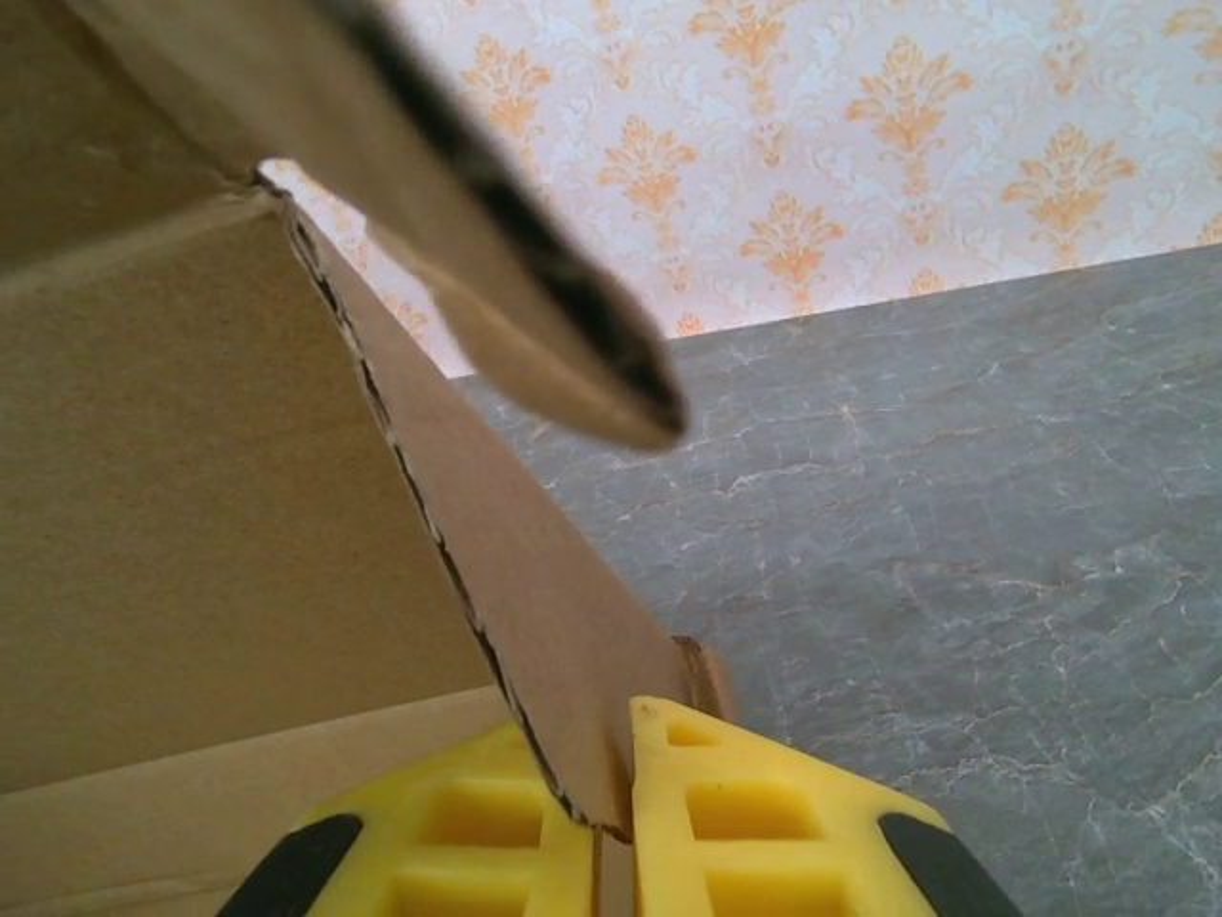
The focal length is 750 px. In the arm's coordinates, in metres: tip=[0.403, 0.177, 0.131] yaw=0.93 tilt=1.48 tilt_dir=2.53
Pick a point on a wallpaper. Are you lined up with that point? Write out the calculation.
Wallpaper: pixel (770, 161)
Spot straight below the gripper: below the image
Gap right in the image ≈ 0.082 m
Gap up in the image ≈ 0.379 m
Image right, in the arm's axes = (cos(yaw), sin(yaw)) = (cos(0.93), sin(0.93)) = (0.598, 0.802)
Image up, in the arm's axes = (-sin(yaw), cos(yaw)) = (-0.802, 0.598)
Move = gap right * image right + gap up * image up = 0.082 * (0.598, 0.802) + 0.379 * (-0.802, 0.598) = (-0.255, 0.292) m
New position = tip + move = (0.403, 0.177) + (-0.255, 0.292) = (0.148, 0.469) m
Distance to move = sqrt((-0.255)^2 + 0.292^2) = 0.388 m
Lined up (within 0.02 m)? 0.388 >= 0.02, so no
